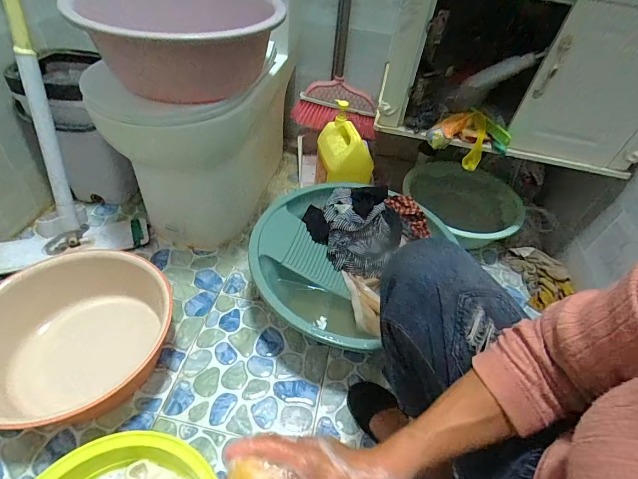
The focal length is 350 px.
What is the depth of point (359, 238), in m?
0.84
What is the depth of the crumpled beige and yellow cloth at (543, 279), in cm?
100.5
